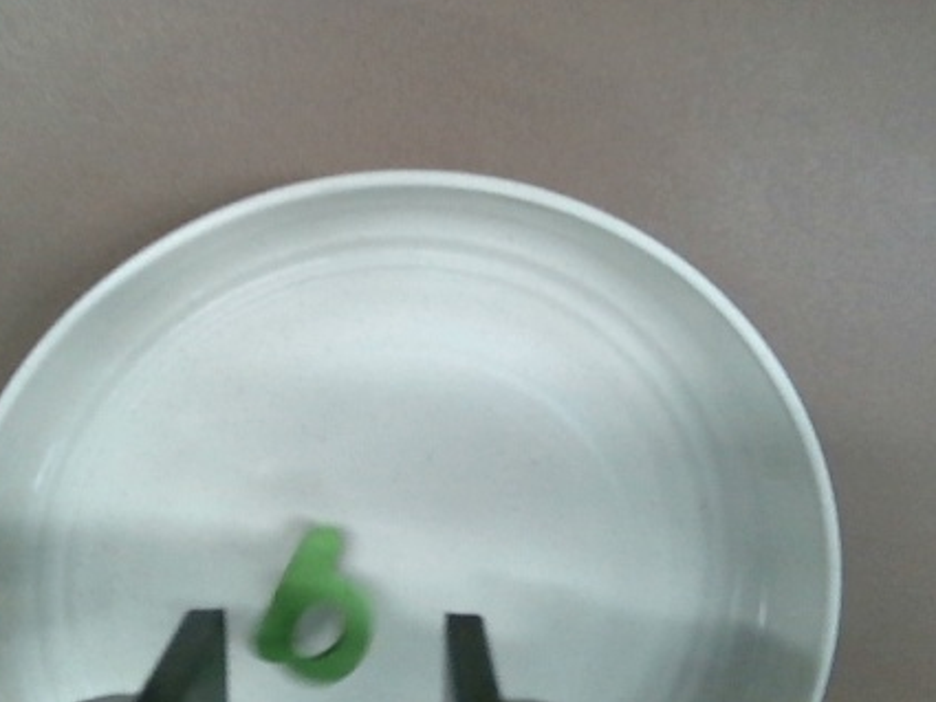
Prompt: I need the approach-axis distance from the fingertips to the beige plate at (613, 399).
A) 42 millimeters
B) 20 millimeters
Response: A

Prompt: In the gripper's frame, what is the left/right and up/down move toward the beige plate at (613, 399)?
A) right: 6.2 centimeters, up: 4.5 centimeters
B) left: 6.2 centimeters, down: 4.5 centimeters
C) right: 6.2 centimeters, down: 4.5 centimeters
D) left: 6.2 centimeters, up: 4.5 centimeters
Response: A

